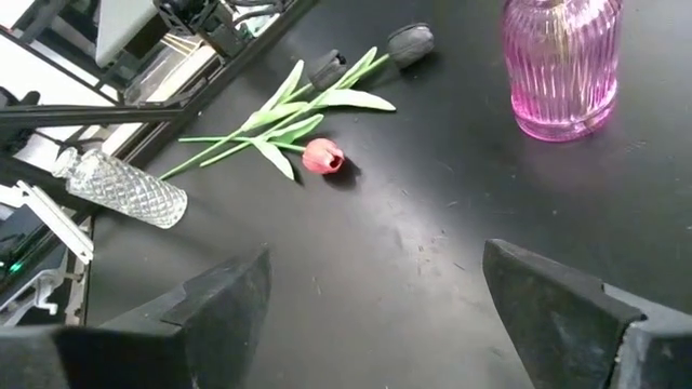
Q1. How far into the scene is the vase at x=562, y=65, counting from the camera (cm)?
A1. 20.0

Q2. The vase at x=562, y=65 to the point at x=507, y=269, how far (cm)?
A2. 16.4

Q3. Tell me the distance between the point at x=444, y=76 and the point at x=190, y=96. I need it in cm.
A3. 40.6

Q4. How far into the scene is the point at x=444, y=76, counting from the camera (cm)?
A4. 32.9

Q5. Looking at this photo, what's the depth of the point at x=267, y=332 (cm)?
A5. 30.4

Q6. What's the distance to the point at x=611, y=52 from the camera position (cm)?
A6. 19.7

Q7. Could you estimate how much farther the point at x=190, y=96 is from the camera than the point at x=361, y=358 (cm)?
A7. 29.4

